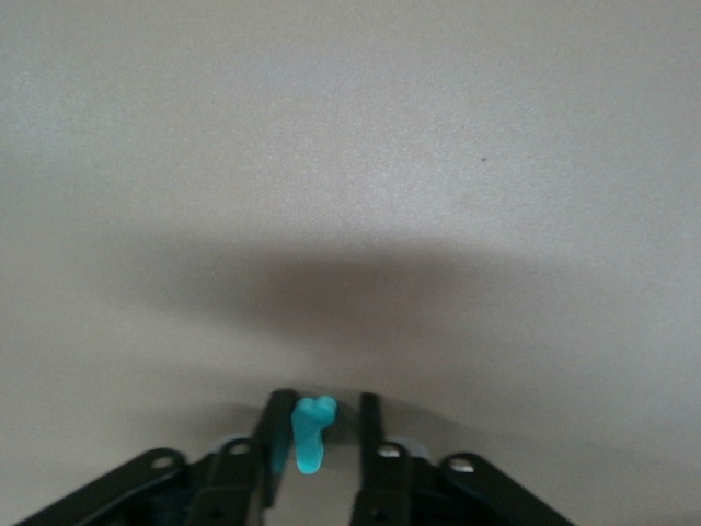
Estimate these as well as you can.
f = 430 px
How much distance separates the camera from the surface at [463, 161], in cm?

The camera is 14.7cm from the surface at [463, 161].

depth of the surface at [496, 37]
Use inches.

Maybe 5.6in.

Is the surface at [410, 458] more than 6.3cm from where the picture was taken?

yes

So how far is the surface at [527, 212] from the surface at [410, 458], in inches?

approx 3.6in

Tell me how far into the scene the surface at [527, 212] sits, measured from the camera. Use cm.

About 14.7cm.

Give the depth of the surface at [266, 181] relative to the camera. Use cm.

About 15.3cm from the camera.

